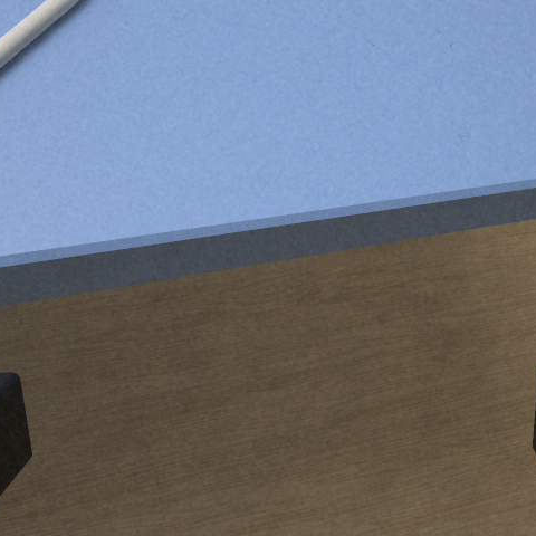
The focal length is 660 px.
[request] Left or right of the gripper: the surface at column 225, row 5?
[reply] Left
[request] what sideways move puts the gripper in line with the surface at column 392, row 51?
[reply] Right by 2.8 centimeters
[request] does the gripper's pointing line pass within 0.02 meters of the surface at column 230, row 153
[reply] Nope
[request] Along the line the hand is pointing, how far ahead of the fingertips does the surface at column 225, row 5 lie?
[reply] 9.9 centimeters
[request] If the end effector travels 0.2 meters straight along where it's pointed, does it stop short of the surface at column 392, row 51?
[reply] Nope
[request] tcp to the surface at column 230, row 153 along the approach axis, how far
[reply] 6.8 centimeters
